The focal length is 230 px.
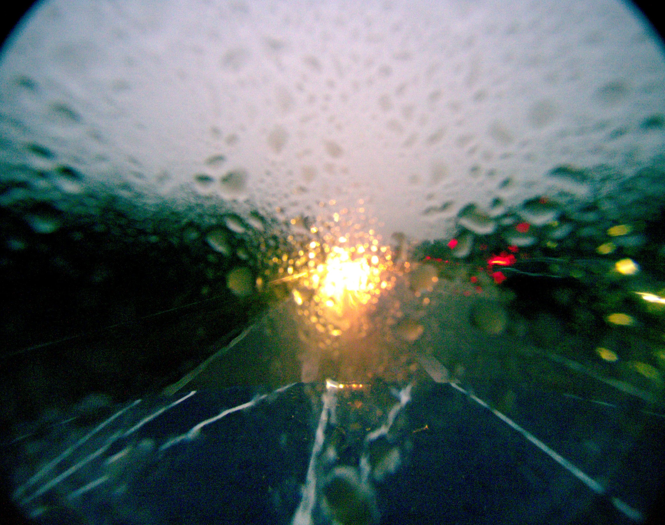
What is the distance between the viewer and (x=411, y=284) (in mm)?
16069

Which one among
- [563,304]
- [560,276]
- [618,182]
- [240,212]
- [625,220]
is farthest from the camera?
[618,182]

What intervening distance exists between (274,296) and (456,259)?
73.3 metres

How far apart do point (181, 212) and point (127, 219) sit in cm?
388

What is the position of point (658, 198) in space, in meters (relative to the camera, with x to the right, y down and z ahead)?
(52.19, -10.78, 37.58)

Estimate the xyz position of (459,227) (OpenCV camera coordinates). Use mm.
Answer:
(36158, -10782, 66920)

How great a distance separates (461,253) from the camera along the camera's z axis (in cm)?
6764

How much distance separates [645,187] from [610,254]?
19.3 m

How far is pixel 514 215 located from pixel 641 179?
609 inches

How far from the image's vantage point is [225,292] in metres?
19.1

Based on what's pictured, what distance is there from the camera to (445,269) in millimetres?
22133

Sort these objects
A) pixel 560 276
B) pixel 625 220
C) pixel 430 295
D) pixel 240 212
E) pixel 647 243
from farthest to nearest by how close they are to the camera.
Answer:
1. pixel 625 220
2. pixel 647 243
3. pixel 240 212
4. pixel 430 295
5. pixel 560 276

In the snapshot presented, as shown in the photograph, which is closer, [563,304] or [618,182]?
[563,304]

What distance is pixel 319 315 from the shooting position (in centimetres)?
670

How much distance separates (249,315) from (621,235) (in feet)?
181

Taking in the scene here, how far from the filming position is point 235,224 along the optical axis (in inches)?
808

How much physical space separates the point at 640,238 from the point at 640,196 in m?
14.3

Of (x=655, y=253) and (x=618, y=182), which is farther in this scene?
(x=618, y=182)

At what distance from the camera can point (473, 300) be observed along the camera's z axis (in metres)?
10.1

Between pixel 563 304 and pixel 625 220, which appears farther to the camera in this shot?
pixel 625 220

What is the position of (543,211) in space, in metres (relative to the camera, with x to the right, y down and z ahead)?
(34.90, -8.91, 38.93)

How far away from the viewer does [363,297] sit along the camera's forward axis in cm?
1106

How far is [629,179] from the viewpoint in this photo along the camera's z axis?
37103 millimetres
